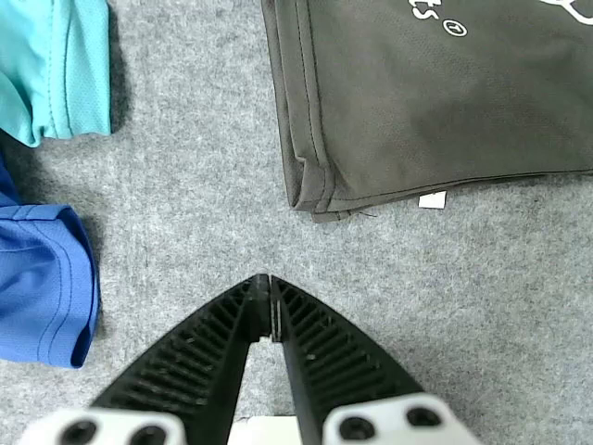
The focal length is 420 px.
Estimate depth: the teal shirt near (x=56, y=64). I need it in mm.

196 millimetres

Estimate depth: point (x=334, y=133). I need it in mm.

223 millimetres

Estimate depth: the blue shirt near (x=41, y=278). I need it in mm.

233 millimetres

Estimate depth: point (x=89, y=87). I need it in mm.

205 millimetres

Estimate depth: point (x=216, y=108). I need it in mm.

223 millimetres

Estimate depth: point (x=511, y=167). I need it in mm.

223 millimetres

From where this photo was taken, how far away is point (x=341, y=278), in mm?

237 millimetres

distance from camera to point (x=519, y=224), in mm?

230 millimetres

